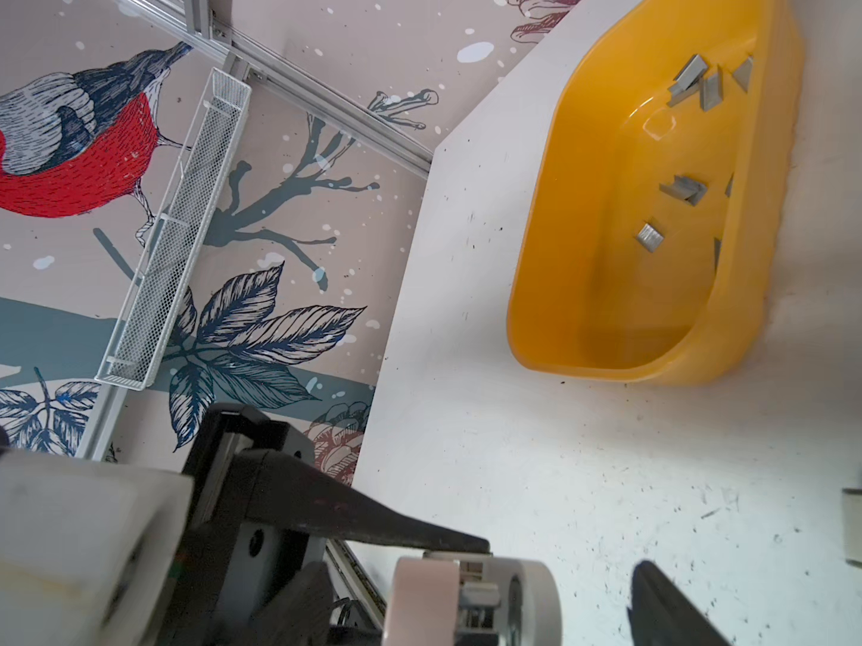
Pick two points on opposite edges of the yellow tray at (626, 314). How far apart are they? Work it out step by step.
Physical size ≈ 17.0 cm
Edges: (542, 164), (781, 205)
Size in pixels = √((781 − 542)² + (205 − 164)²) = 242 px
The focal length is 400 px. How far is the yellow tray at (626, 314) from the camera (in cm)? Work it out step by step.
Depth = focal length × physical size ÷ size in pixels = 400 × 17.0 ÷ 242 = 28.1 cm
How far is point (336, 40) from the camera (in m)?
0.647
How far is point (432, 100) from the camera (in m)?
0.713
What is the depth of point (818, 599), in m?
0.173
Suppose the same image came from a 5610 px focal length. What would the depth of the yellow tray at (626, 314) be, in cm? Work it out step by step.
Depth = focal length × physical size ÷ size in pixels = 5610 × 17.0 ÷ 242 = 394.1 cm
